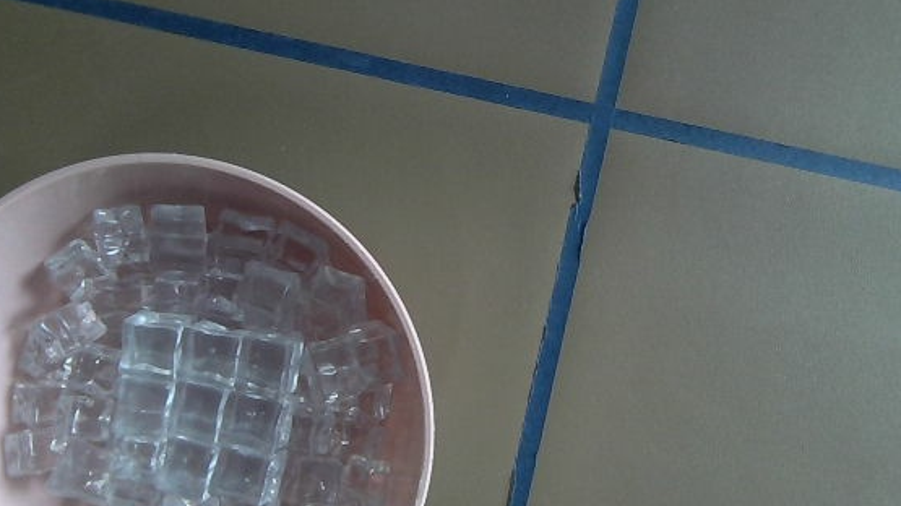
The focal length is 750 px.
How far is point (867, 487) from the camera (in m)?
0.375
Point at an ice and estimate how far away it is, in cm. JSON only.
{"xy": [117, 227], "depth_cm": 31.3}
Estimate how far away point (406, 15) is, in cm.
36.5
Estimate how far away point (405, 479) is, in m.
0.300
